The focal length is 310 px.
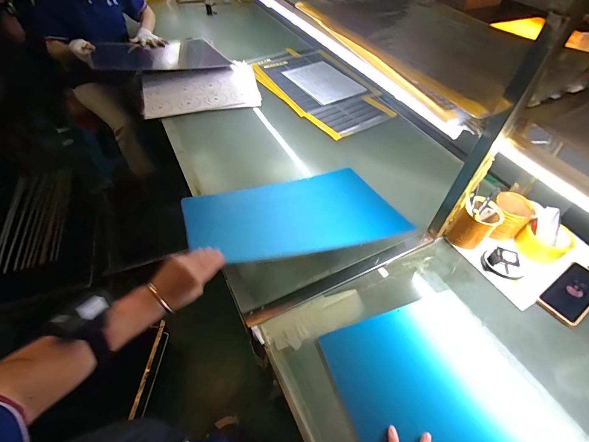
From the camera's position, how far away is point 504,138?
0.550 metres

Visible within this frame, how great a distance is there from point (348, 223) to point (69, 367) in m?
0.638

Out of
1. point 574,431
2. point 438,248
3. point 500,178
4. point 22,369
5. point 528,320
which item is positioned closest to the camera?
point 22,369

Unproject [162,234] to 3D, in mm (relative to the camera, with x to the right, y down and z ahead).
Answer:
(-923, 96, 2150)

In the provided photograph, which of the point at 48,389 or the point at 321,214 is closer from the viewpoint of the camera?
the point at 48,389

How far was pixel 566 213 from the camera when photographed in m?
0.864

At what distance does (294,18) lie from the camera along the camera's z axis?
1.109m

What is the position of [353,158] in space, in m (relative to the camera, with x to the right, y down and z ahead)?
(0.233, -0.248, 1.232)

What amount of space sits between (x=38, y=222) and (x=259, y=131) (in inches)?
40.78

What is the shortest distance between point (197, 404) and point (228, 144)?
1047 mm

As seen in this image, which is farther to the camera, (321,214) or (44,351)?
(321,214)

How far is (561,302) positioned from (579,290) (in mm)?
57

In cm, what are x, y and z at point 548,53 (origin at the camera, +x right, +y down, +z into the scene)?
(36.1, -23.8, 44.6)

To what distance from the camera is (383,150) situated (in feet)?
3.909

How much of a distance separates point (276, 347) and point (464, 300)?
1.356 feet

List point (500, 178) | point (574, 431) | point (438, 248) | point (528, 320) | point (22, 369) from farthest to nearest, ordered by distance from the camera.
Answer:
point (500, 178) > point (438, 248) > point (528, 320) > point (574, 431) > point (22, 369)

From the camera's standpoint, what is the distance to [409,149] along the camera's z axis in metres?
1.164

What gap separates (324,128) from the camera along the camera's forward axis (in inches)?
43.22

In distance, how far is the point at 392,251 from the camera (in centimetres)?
75.7

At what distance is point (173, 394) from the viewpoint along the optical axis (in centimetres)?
124.7

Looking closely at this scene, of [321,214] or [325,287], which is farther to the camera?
[321,214]

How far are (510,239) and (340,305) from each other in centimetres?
46.7

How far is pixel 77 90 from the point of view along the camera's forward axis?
68.54 inches
